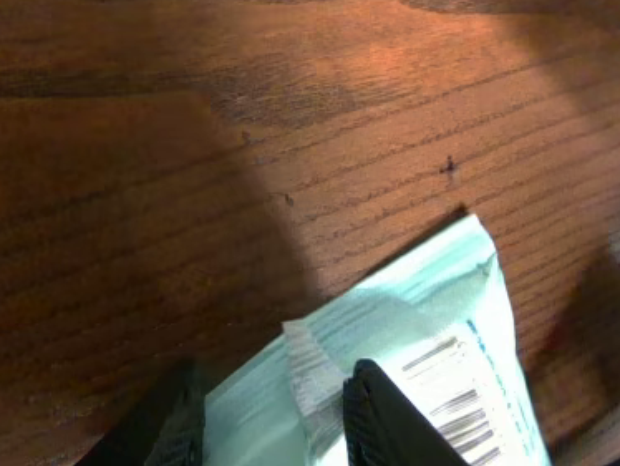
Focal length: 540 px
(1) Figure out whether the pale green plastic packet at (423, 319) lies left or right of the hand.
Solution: The pale green plastic packet at (423, 319)? right.
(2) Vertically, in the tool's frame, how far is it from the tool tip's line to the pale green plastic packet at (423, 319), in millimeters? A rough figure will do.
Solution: Should be 4 mm up.
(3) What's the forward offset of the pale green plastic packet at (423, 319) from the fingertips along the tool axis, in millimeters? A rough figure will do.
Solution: Approx. 14 mm.
